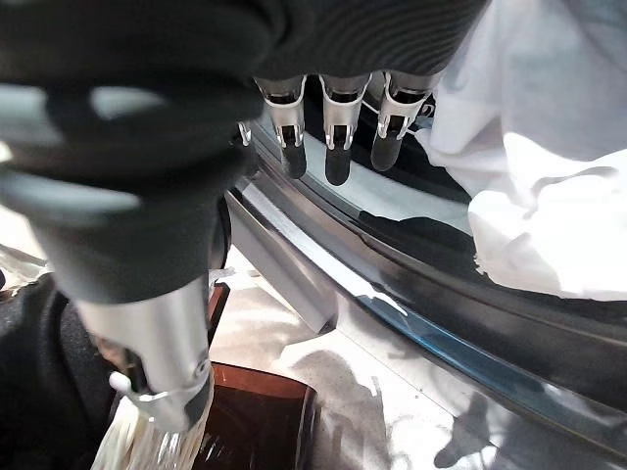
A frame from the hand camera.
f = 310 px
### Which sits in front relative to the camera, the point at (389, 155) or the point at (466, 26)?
The point at (466, 26)

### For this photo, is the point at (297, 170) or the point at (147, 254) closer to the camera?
The point at (147, 254)

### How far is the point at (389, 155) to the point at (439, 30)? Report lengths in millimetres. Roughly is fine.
Approx. 88 mm

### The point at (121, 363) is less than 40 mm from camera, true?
No

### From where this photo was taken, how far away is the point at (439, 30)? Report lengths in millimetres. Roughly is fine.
Approx. 67 mm

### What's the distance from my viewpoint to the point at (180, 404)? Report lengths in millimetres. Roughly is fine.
Approx. 97 mm

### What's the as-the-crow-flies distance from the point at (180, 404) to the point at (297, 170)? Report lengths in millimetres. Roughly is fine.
Approx. 126 mm

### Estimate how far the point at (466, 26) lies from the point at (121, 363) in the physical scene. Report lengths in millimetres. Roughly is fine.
Approx. 117 mm

